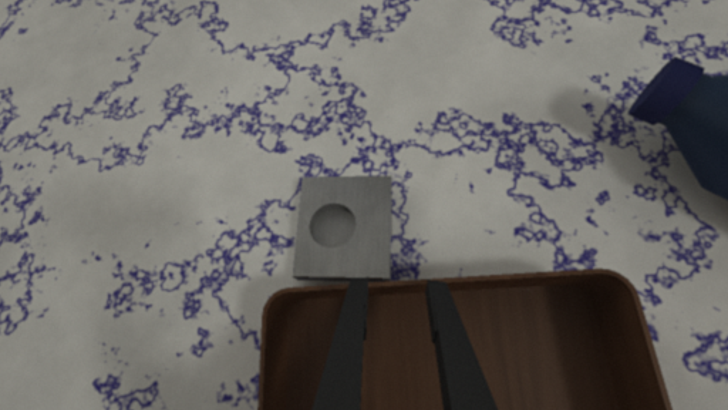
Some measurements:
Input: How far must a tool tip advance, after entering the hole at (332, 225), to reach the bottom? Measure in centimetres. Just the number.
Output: 1
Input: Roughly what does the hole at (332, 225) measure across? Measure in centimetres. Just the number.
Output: 3
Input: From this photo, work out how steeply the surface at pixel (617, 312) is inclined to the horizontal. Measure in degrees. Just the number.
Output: 90
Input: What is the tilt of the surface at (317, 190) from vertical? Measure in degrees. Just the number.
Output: 90
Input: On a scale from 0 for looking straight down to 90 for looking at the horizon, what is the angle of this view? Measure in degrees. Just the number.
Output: 23
